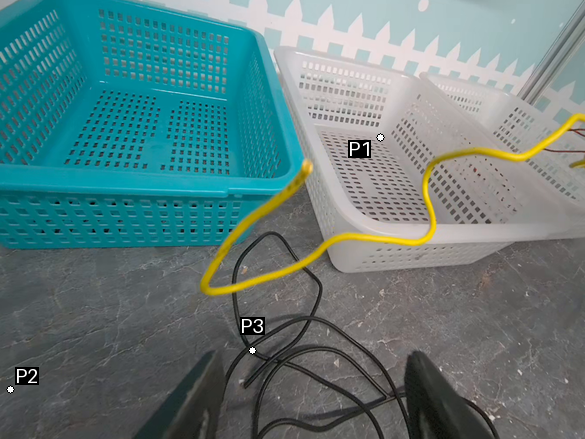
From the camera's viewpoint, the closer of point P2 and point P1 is point P2.
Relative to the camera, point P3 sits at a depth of 9.0 in.
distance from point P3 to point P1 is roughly 16.5 in
